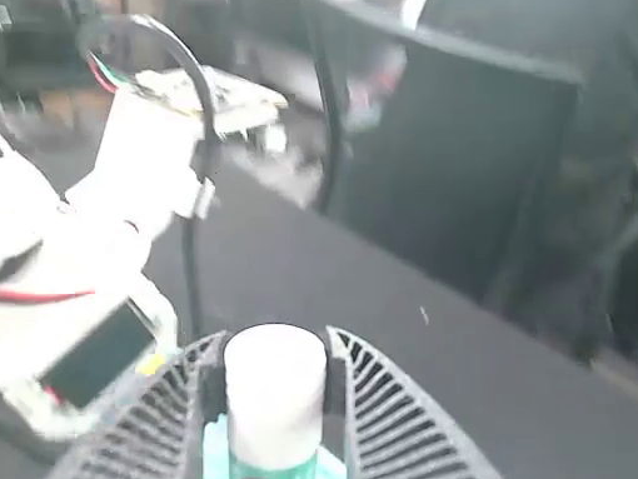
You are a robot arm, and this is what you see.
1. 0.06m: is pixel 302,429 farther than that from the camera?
Yes.
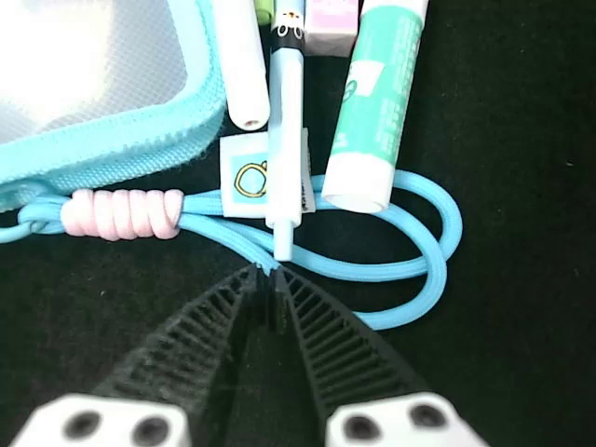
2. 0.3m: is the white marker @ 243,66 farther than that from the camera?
No.
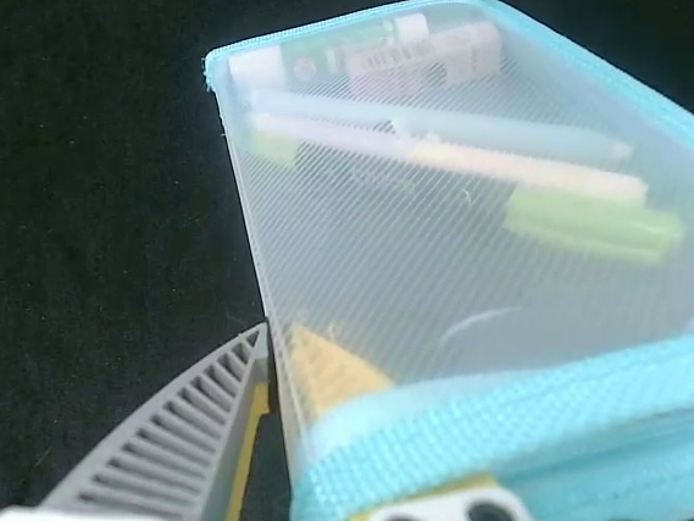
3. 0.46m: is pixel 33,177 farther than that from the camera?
No.
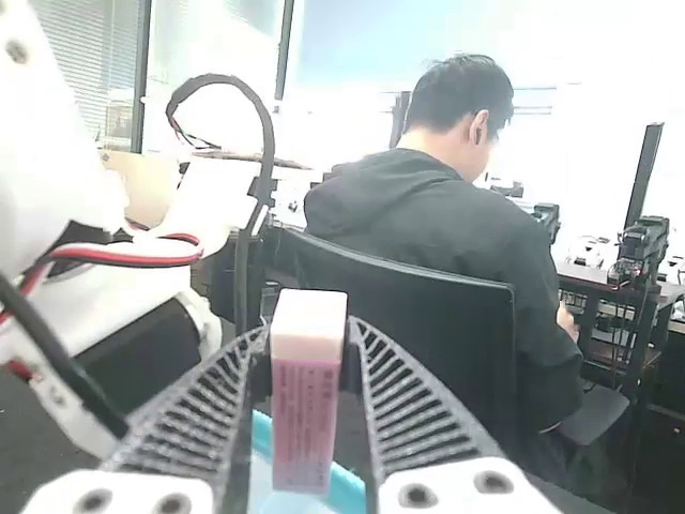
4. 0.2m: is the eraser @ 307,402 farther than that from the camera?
No.
